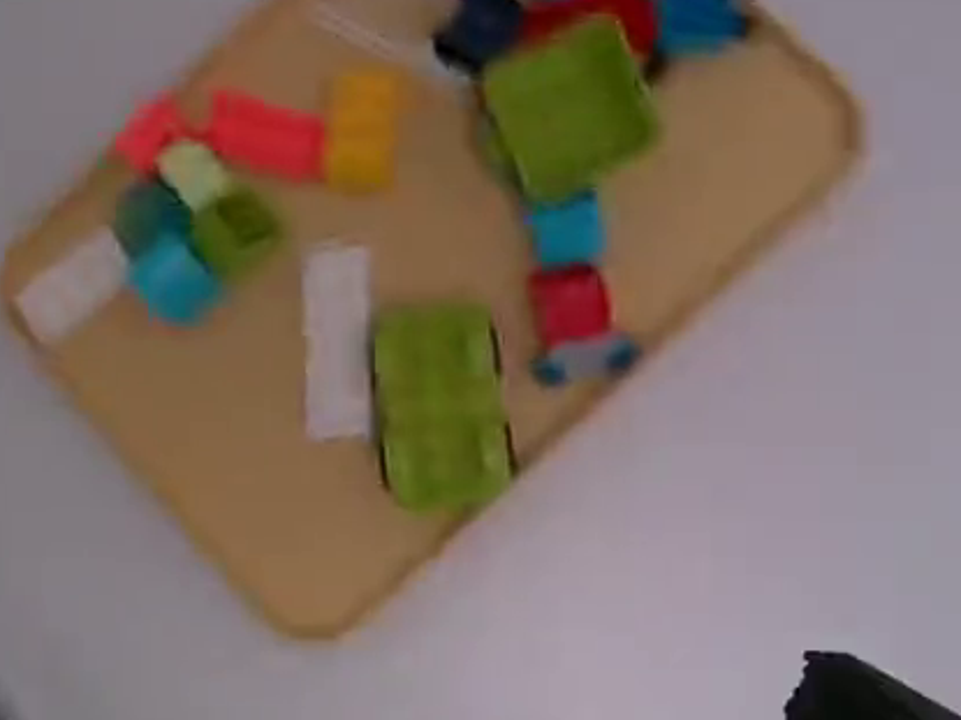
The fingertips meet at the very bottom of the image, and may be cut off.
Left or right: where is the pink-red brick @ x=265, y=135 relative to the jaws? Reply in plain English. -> Left, judging by the image.
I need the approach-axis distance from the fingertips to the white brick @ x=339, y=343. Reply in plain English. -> Still 34.4 cm.
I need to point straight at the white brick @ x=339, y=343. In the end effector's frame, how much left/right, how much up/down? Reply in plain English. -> Move 1.0 cm left and 10.9 cm down.
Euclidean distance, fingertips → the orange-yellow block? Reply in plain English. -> 38.1 cm away.
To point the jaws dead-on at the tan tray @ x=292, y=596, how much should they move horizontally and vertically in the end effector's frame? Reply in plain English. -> Move 3.3 cm left and 22.3 cm down.
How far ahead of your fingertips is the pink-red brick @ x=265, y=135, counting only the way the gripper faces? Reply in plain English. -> 39.4 cm in the pointing direction.
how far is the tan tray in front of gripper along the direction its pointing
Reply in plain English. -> 28.9 cm along the approach axis.
